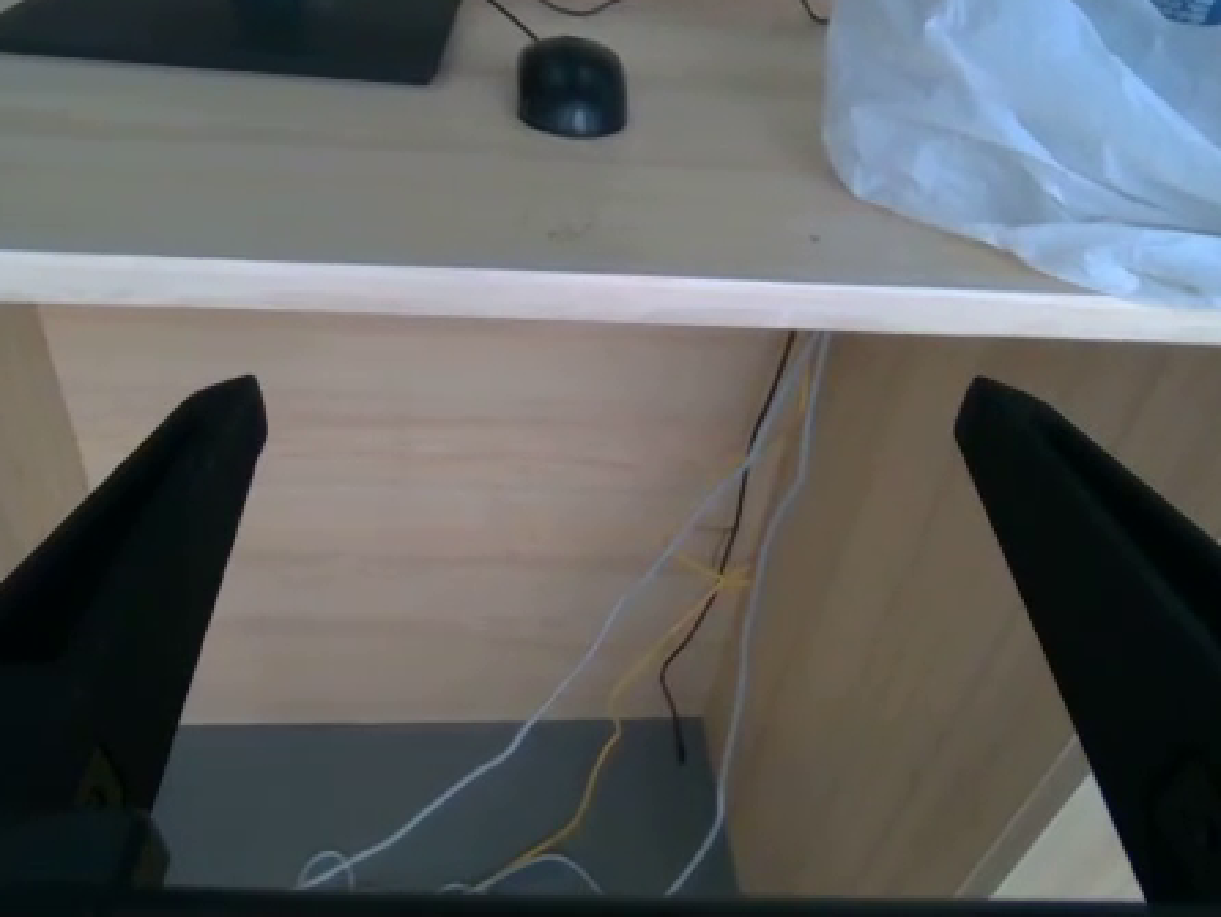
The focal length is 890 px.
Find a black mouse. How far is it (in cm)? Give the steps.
Pixel: (568, 67)
Endpoints: (518, 86), (625, 86)
Size in the image = 625 - 518 = 107 px
Real size ~ 4.9 cm
Depth = focal length * real size / size in the image = 890 * 4.9 / 107 = 40.8 cm
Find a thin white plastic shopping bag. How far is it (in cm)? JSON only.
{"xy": [1184, 160], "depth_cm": 29.6}
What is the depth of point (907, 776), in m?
0.701
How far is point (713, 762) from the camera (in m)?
1.150
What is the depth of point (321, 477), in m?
0.919
